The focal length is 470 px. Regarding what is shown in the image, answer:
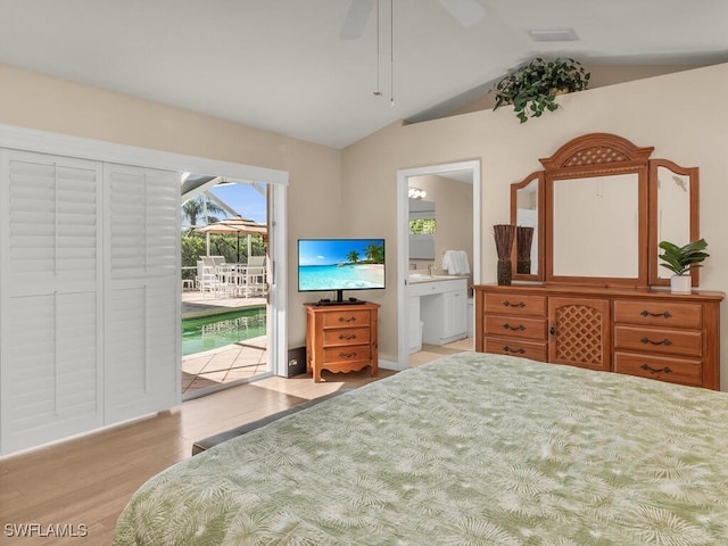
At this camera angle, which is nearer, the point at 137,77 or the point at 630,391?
the point at 630,391

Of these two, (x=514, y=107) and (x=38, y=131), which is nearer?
(x=38, y=131)

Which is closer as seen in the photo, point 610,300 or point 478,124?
point 610,300

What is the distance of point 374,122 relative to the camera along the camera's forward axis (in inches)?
193

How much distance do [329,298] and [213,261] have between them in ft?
12.2

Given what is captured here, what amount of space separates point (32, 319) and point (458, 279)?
16.3ft

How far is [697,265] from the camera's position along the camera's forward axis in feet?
10.7

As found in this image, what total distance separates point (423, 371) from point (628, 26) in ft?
9.00

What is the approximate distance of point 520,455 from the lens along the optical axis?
124cm

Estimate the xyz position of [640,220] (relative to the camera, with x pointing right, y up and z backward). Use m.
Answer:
(2.07, 0.40, -3.52)

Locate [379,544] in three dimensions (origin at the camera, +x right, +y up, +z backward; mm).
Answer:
(28, -500, -870)

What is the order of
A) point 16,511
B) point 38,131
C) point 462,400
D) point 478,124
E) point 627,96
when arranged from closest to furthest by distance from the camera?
point 462,400, point 16,511, point 38,131, point 627,96, point 478,124

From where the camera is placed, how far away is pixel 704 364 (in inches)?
115

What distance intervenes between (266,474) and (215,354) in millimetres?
5009

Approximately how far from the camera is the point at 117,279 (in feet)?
11.4

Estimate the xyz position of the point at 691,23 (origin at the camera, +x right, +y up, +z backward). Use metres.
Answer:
(2.05, 1.56, -2.96)

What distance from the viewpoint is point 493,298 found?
376 centimetres

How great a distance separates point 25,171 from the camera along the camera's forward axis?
9.80ft

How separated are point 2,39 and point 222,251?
5.79 metres

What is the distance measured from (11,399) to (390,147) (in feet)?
12.7

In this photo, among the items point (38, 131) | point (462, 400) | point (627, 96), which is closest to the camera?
point (462, 400)

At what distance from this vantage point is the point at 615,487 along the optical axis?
1078 mm

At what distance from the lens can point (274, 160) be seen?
4.67 metres
